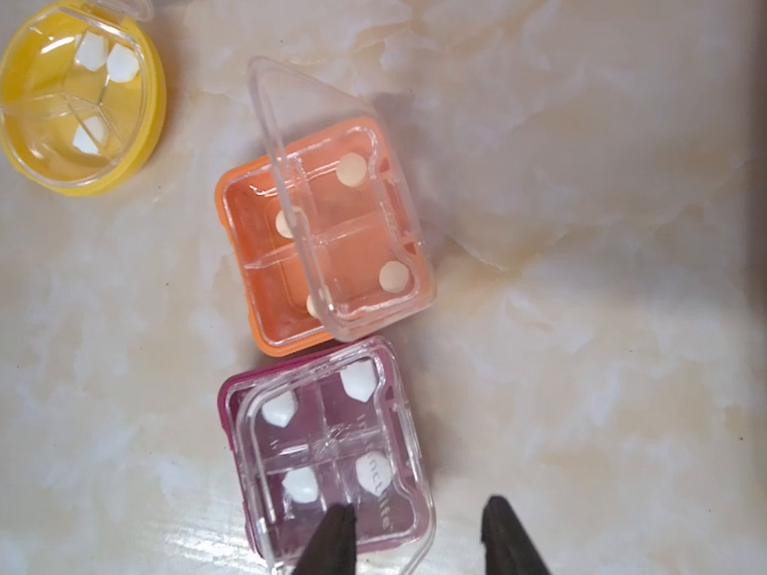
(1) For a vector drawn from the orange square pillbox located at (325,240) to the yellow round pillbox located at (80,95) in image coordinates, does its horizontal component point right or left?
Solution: left
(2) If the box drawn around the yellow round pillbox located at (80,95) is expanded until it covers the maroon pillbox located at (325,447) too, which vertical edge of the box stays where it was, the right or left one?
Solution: left
